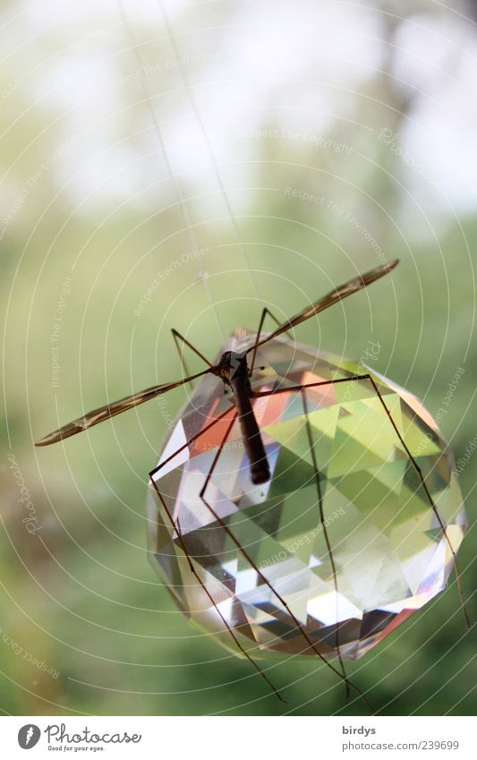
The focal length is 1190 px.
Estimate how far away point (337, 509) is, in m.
0.14
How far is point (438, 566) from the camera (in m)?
0.15
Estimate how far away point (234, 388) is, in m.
0.14
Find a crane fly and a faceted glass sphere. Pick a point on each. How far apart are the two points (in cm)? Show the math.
Crane fly: pixel (261, 467), depth ≈ 14.0 cm
Faceted glass sphere: pixel (306, 508), depth ≈ 14.3 cm
Gap across the image ≈ 0.7 cm
Depth gap = 14.3 - 14.0 = 0.3 cm
Total distance = sqrt(gap across the image^2 + depth gap^2) = sqrt(0.7^2 + 0.3^2) = 0.8 cm
